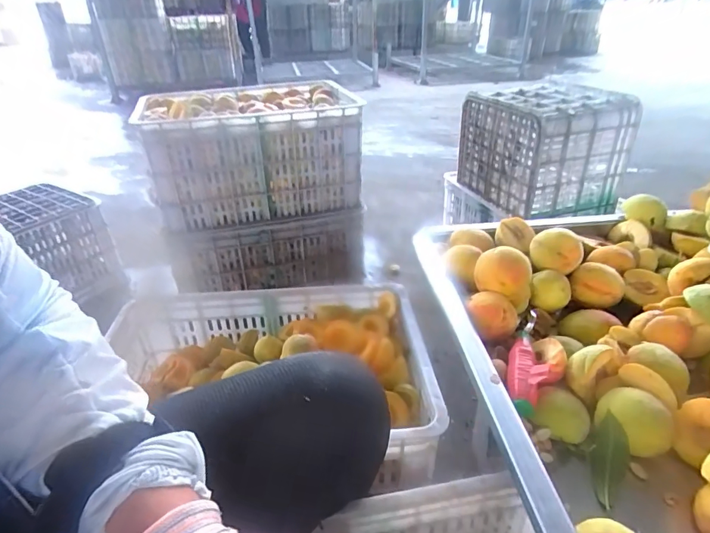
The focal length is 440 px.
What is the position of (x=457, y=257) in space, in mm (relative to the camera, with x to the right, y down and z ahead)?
(135, -12, 583)

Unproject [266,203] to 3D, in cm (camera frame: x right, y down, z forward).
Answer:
(-22.4, -16.0, 111.8)

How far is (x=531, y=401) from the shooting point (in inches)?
15.65

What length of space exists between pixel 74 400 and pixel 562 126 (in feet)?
3.577

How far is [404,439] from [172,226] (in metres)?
0.810

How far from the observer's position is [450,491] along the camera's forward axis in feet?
1.655

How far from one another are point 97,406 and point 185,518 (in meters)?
0.087

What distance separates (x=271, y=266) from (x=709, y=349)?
954 mm

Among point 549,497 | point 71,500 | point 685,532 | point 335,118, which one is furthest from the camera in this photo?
point 335,118

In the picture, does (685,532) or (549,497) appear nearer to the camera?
(549,497)

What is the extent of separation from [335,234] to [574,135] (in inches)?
25.35

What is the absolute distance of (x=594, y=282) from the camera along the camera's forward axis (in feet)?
1.777

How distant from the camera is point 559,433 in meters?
0.401

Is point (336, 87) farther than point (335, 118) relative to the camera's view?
Yes

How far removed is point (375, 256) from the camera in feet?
4.717

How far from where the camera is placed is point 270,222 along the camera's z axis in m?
1.117

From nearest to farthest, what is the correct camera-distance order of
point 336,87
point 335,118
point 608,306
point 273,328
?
point 608,306
point 273,328
point 335,118
point 336,87

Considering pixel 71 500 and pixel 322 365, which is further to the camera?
pixel 322 365

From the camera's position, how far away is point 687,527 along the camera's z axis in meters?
0.343

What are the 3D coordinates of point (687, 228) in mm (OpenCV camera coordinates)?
(472, -54, 629)

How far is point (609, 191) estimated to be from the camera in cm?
119.3

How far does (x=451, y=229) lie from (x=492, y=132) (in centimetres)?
66.1

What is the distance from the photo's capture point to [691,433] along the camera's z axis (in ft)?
1.256
